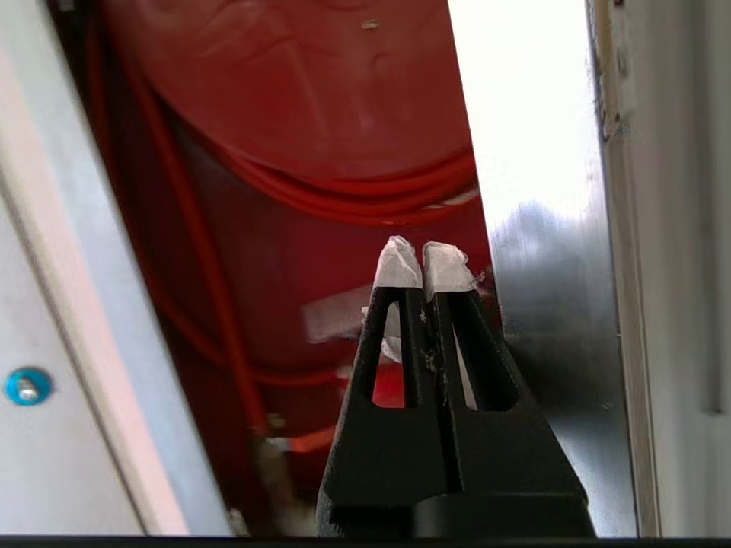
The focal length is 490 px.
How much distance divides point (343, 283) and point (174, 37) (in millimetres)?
316

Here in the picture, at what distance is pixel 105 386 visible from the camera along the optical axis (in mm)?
601

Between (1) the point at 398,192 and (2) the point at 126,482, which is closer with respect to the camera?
(1) the point at 398,192

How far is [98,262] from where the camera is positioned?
402mm

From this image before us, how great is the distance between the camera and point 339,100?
1.472ft

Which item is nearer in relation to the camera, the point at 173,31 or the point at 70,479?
the point at 173,31

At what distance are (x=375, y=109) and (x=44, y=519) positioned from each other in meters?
0.66

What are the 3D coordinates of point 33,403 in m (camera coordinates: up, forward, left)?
(-0.161, 0.609, 0.413)

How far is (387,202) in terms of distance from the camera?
0.50m

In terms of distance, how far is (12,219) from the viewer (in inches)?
22.57

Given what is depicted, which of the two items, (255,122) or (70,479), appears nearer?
(255,122)

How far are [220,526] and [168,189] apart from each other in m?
0.33

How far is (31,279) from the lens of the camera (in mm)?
588

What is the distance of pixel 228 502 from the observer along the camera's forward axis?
1.670 ft

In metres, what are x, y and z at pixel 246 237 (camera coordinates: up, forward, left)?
(0.043, 0.566, 0.137)

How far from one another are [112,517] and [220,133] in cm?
53.9

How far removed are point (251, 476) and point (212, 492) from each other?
125mm

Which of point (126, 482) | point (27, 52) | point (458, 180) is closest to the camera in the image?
point (27, 52)

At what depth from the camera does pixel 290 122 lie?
445mm

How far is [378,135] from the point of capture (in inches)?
18.00

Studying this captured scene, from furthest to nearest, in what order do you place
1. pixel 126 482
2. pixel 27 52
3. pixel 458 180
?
1. pixel 126 482
2. pixel 458 180
3. pixel 27 52

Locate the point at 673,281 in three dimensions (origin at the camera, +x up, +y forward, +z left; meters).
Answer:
(-0.008, 0.494, -0.319)

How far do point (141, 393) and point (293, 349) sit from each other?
0.699 feet
